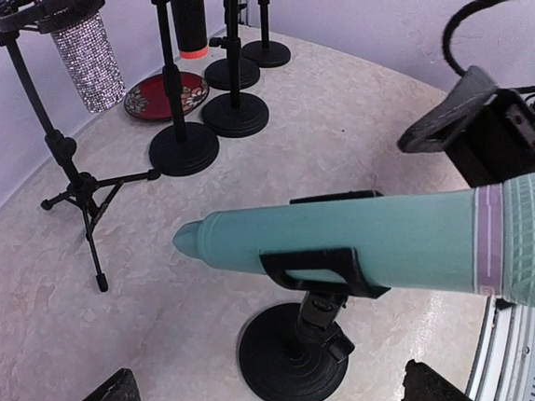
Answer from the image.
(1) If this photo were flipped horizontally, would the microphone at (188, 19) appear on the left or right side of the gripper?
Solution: Right.
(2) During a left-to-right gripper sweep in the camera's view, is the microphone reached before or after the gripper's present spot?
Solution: Before.
